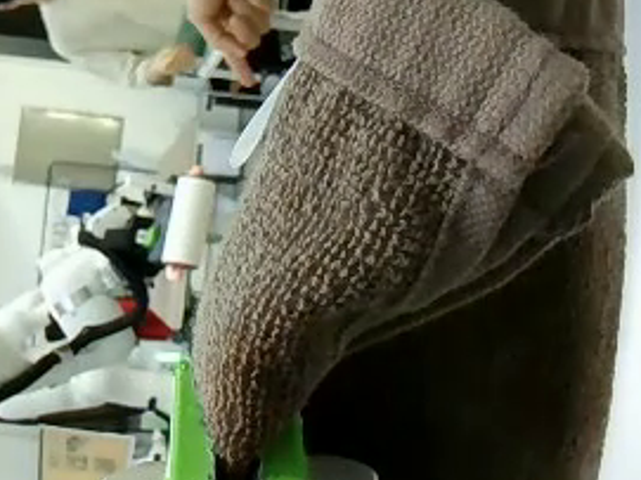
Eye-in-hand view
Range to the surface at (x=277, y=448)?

4.7 inches

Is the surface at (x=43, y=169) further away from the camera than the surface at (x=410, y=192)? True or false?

true

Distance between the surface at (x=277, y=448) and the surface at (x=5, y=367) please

44.0 inches

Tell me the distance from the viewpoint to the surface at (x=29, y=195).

219.1 inches

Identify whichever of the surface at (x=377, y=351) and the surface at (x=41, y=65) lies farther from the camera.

the surface at (x=41, y=65)

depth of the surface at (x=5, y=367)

45.0 inches

